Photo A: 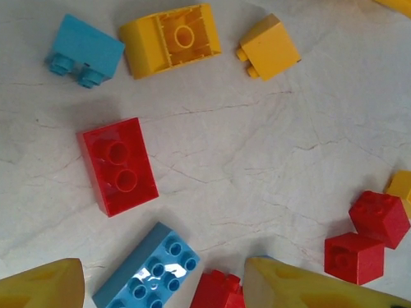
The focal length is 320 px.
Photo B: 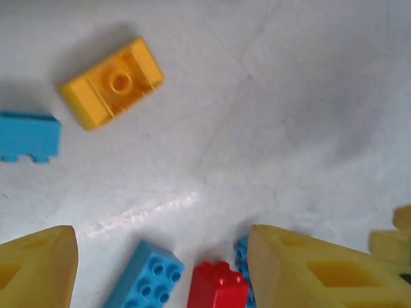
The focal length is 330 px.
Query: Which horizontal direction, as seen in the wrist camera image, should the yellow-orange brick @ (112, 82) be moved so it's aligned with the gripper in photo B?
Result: right
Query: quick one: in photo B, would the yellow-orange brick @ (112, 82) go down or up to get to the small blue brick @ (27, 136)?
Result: down
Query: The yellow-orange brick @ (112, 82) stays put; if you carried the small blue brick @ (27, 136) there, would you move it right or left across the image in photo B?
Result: right
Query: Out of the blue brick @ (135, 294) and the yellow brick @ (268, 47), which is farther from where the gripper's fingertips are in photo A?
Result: yellow brick
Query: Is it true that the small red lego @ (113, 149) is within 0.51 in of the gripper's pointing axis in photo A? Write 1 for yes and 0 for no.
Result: 0
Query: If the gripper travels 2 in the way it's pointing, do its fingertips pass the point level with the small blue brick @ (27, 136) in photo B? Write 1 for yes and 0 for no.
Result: 0
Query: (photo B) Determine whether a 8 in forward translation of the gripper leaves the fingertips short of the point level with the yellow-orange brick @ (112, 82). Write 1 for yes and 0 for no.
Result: 0
